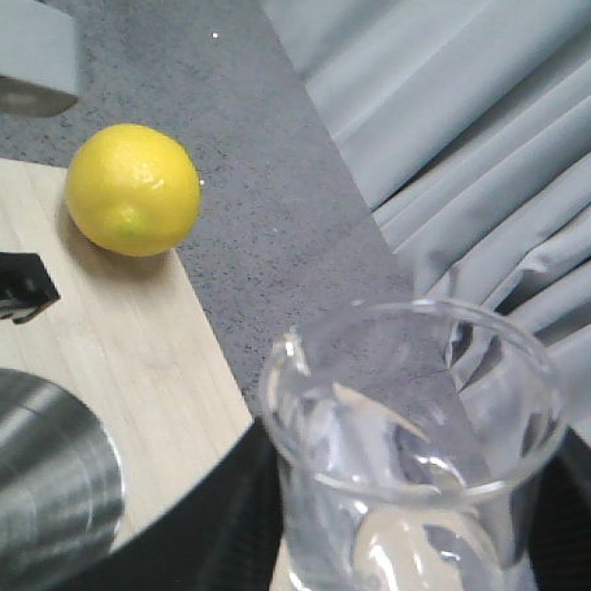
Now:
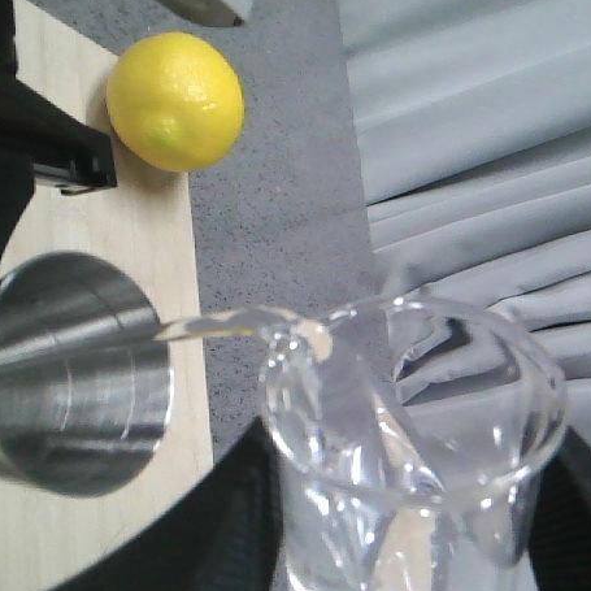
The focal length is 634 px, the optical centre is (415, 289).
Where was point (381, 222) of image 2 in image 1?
[390, 222]
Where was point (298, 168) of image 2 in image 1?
[288, 203]
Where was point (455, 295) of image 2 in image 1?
[483, 265]
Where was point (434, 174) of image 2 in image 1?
[422, 157]
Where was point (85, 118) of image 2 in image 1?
[58, 237]
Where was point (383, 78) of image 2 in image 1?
[343, 86]
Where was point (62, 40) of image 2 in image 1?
[13, 176]
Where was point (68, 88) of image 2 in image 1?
[32, 217]
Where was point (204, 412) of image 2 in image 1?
hidden
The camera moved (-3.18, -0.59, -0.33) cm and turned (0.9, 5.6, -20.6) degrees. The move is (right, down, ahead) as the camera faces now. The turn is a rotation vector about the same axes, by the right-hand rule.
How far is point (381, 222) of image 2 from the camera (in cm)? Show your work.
In image 1: (390, 222)
Lens distortion: small
With the camera's turn undone = (390, 222) rotated by (-0.9, -5.6, 20.6) degrees = (353, 216)
Disparity in x = 353 − 381 = -28 px
Pixels from centre = 353 − 415 = -62 px
Depth = (focal length × move right − pixels from centre × move ahead) / disparity = (634 × (-3.18) − (-62) × (-0.33)) / (-28) = (-2016.12 − 20.46) / (-28) = -2036.58 / (-28) = 72.7 cm
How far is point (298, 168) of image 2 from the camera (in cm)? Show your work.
In image 1: (288, 203)
Lens distortion: small
With the camera's turn undone = (288, 203) rotated by (-0.9, -5.6, 20.6) degrees = (262, 160)
Disparity in x = 262 − 298 = -36 px
Pixels from centre = 262 − 415 = -153 px
Depth = (focal length × move right − pixels from centre × move ahead) / disparity = (634 × (-3.18) − (-153) × (-0.33)) / (-36) = (-2016.12 − 50.49) / (-36) = -2066.61 / (-36) = 57.4 cm
